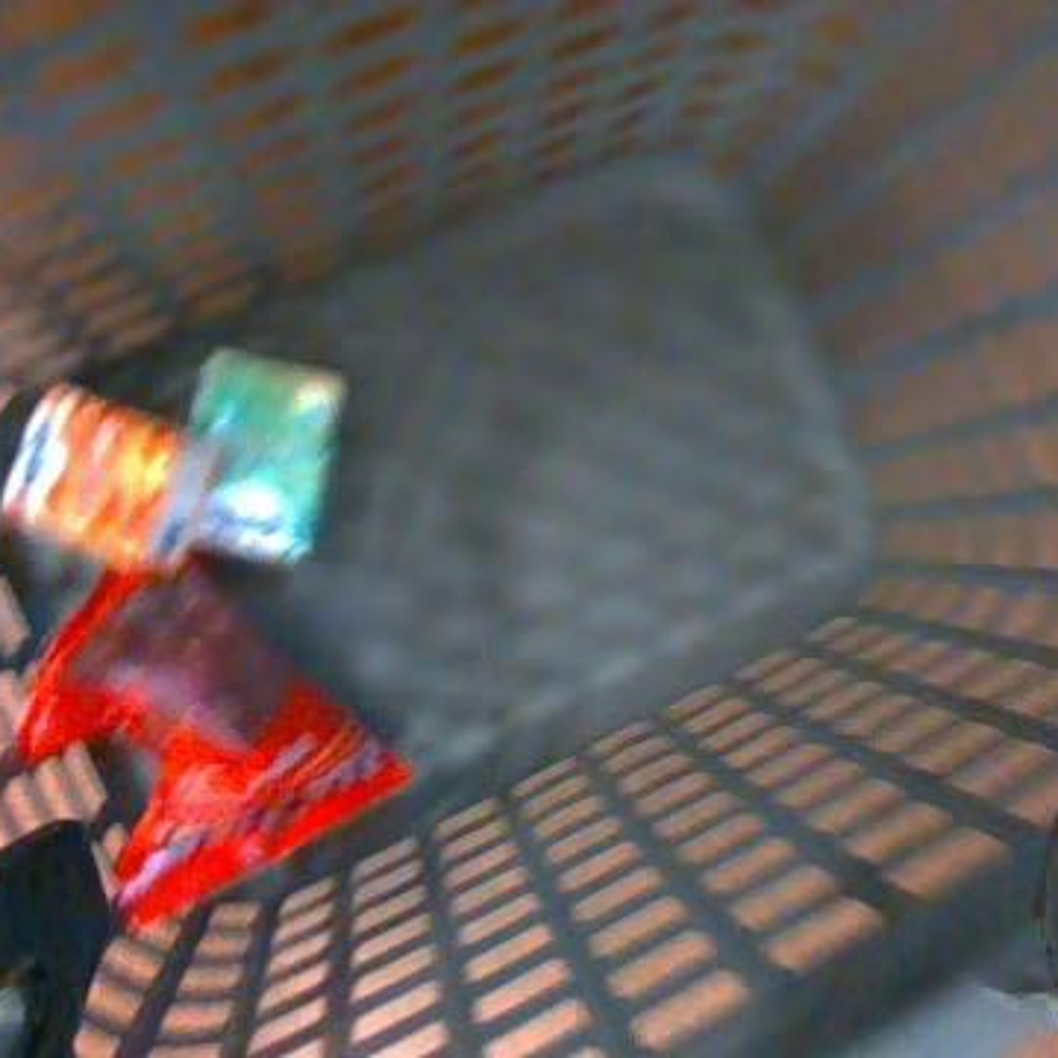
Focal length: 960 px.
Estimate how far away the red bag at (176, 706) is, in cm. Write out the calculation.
Real size ≈ 12.5 cm
Opposite edges: (98, 587), (278, 859)
Apparent size = √((278 - 98)² + (859 - 587)²) = 326 px
Distance from the camera = focal length · real size / apparent size = 960 · 12.5 / 326 = 36.8 cm
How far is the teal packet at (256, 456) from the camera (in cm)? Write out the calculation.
Real size ≈ 7.7 cm
Opposite edges: (236, 553), (276, 363)
Apparent size = √((276 - 236)² + (553 - 363)²) = 194 px
Distance from the camera = focal length · real size / apparent size = 960 · 7.7 / 194 = 38.1 cm
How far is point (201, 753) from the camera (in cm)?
34.3
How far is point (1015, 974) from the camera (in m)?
0.194
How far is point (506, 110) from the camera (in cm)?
33.1
